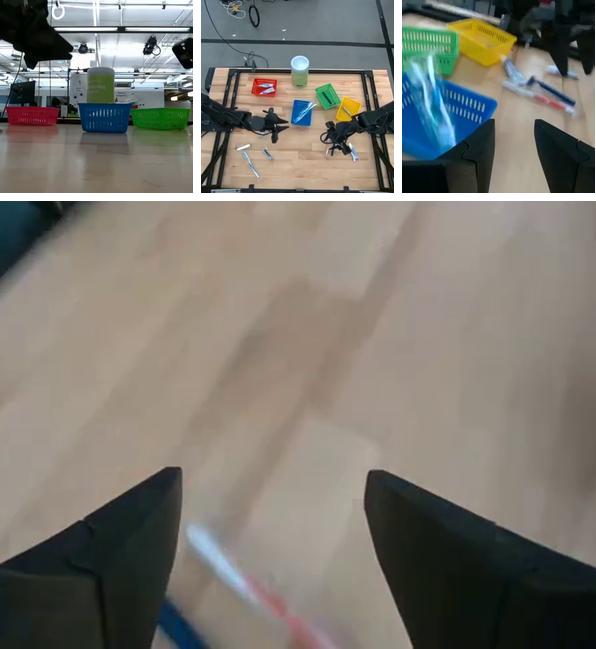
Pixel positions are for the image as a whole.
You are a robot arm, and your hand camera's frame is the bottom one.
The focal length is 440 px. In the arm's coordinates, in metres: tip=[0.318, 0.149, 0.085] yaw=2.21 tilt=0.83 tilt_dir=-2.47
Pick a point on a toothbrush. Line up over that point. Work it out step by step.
Toothbrush: at (250, 582)
Where the gripper would land: (274, 548)
Offset right in the image ~ -0.011 m
Offset up in the image ~ -0.014 m
Image right, in the arm's axes = (cos(yaw), sin(yaw)) = (cos(2.21), sin(2.21)) = (-0.597, 0.803)
Image up, in the arm's axes = (-sin(yaw), cos(yaw)) = (-0.803, -0.597)
Move = offset right * image right + offset up * image up = -0.011 * (-0.597, 0.803) + (-0.014) * (-0.803, -0.597) = (0.018, 0.000) m
Target = tip + move = (0.318, 0.149) + (0.018, 0.000) = (0.336, 0.149) m
Distance to move = sqrt(0.018**2 + 0.000**2) = 0.018 m
Lined up to begin with (within 0.02 m)? 0.018 < 0.02, so yes
